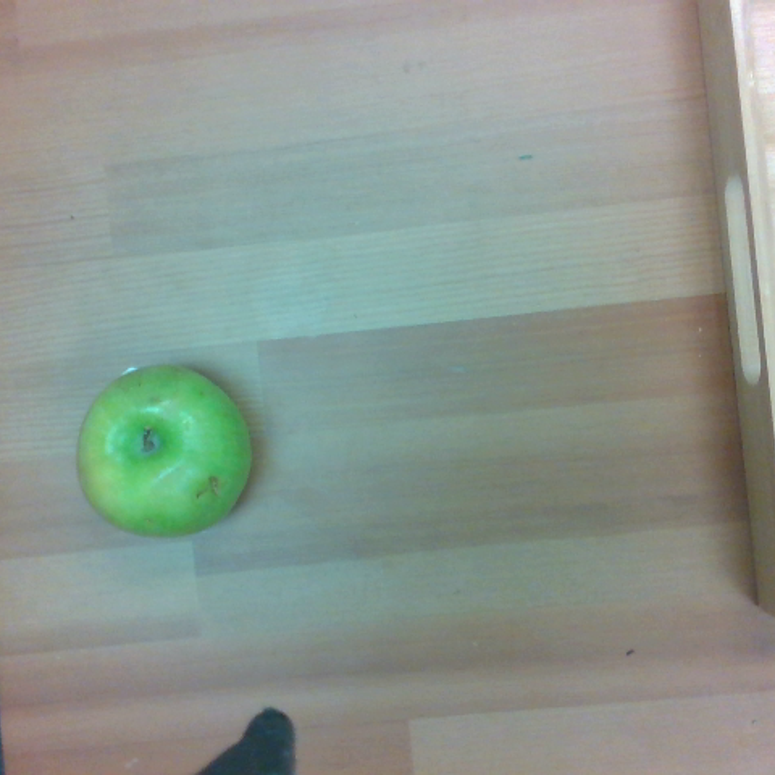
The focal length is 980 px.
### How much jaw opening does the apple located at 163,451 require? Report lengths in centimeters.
Approximately 6.7 cm

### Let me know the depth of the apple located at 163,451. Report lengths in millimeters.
Approximately 375 mm

